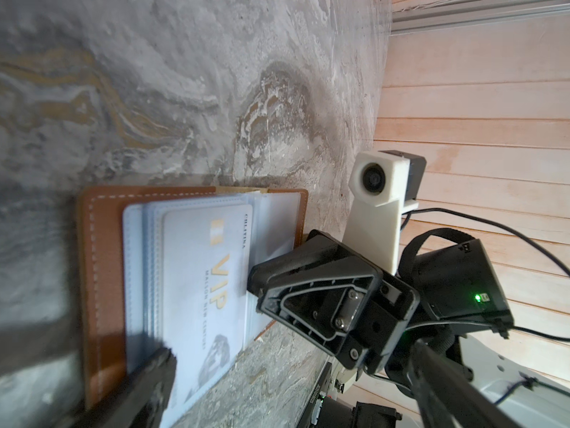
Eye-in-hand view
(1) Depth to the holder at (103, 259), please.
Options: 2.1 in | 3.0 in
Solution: 3.0 in
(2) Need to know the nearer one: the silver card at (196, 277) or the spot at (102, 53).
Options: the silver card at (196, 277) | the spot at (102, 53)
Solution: the spot at (102, 53)
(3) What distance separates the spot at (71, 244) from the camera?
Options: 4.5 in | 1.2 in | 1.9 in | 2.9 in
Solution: 2.9 in
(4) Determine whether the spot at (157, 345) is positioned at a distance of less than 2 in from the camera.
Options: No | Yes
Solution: No
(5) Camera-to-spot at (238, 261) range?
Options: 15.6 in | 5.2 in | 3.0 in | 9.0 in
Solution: 5.2 in
